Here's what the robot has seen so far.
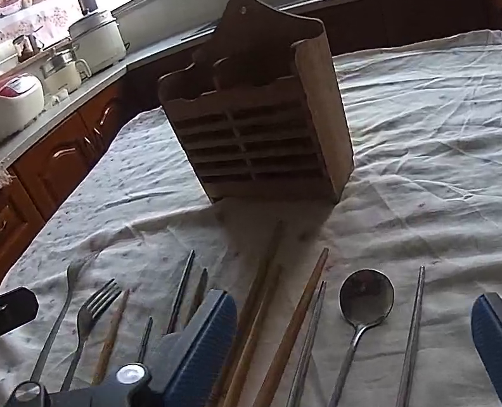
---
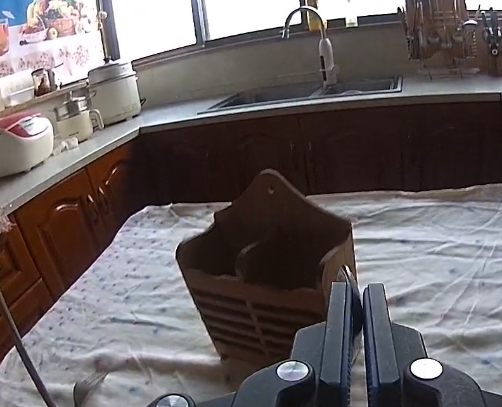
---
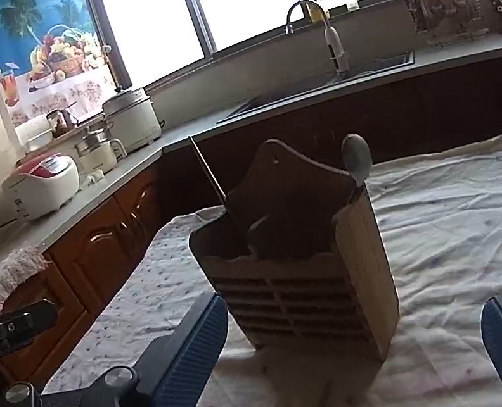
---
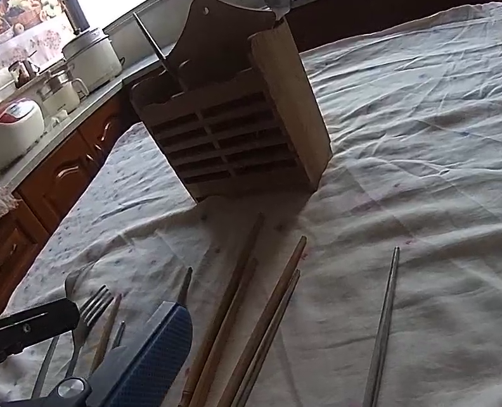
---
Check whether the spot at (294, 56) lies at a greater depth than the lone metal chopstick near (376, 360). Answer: Yes
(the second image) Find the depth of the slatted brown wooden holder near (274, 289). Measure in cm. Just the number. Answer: 30.5
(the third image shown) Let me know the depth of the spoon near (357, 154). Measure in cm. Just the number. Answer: 28.1
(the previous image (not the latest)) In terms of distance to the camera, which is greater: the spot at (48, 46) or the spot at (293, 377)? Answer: spot at (48, 46)
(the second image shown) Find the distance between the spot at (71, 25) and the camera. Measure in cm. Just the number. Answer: 199.1
